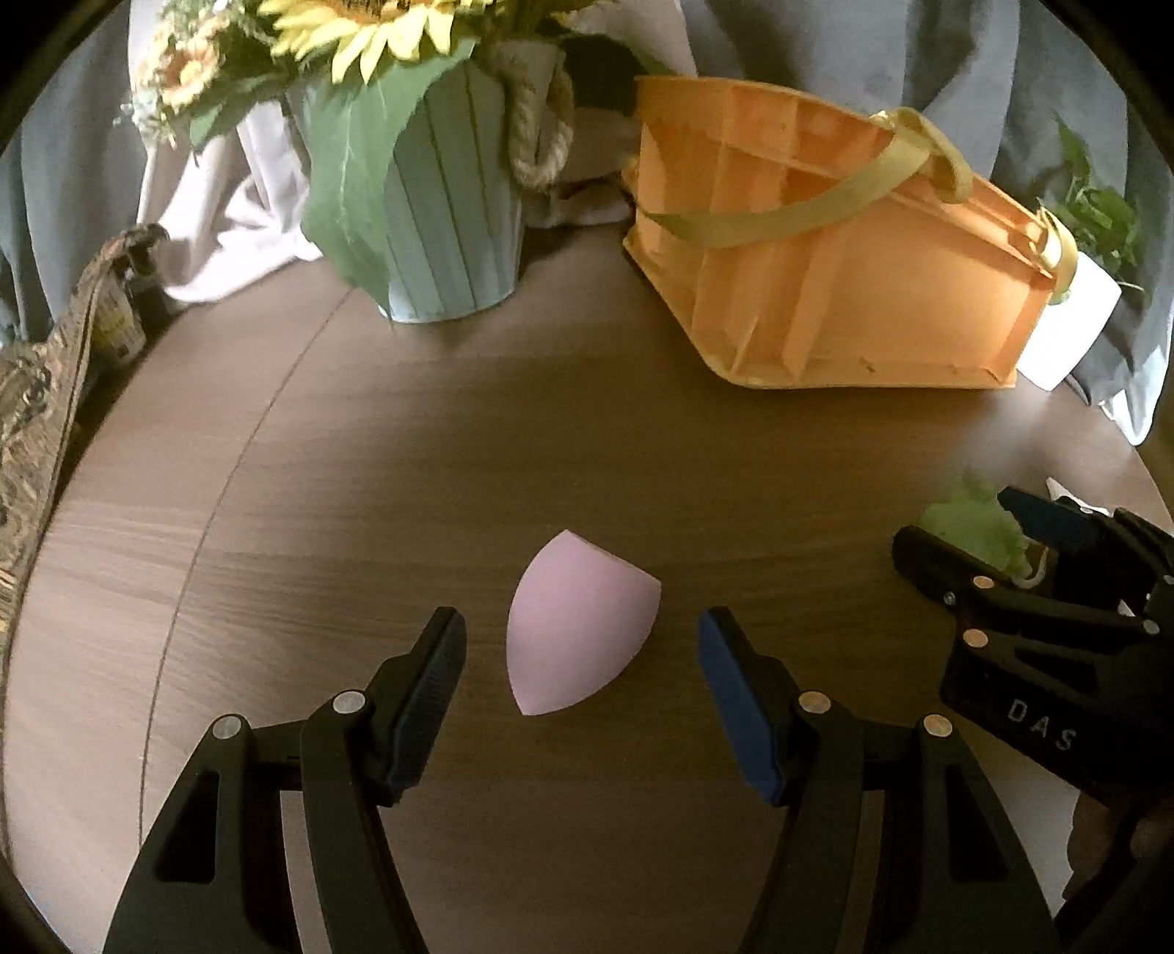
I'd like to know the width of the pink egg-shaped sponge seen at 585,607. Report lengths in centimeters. 3.3 cm, roughly.
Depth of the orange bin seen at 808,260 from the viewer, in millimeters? It's roughly 147 mm from the lens.
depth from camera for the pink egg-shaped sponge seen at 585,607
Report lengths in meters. That's 0.104 m.
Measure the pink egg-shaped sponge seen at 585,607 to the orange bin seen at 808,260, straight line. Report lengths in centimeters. 15.8 cm or so.
